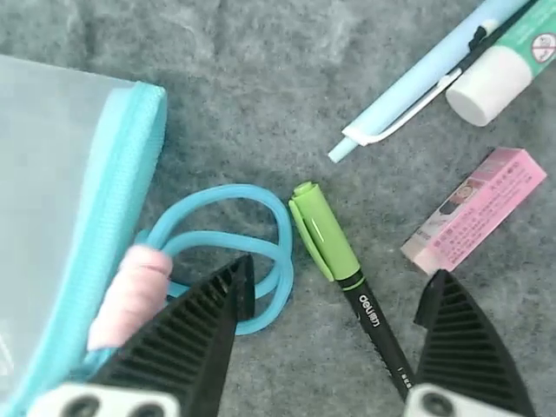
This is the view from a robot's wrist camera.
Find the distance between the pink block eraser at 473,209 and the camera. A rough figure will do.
15 cm
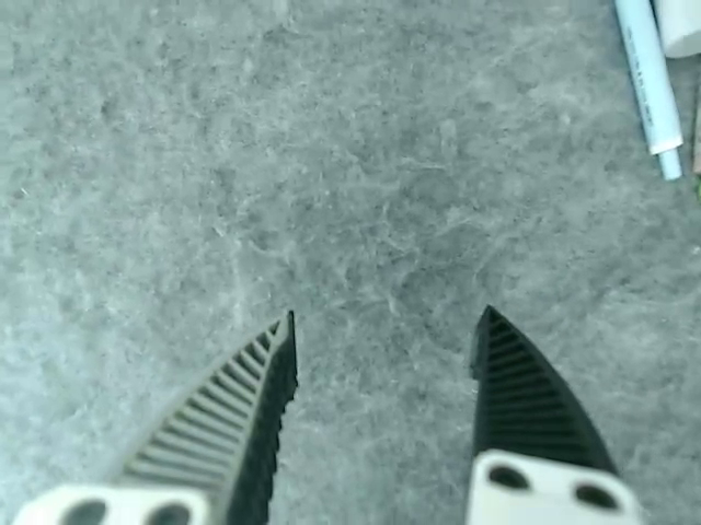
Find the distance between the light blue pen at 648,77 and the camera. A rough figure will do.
18 cm
